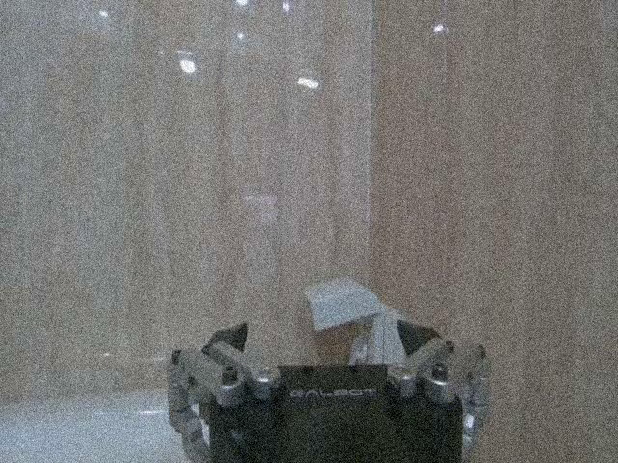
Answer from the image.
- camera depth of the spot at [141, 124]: 0.483m
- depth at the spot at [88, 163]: 0.462m
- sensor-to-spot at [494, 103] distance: 0.284m
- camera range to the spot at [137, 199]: 0.474m
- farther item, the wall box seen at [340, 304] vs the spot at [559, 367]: the wall box seen at [340, 304]
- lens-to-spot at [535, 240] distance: 0.242m
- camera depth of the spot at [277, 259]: 0.513m
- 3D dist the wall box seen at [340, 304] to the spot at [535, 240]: 0.275m
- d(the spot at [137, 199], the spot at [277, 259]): 0.224m
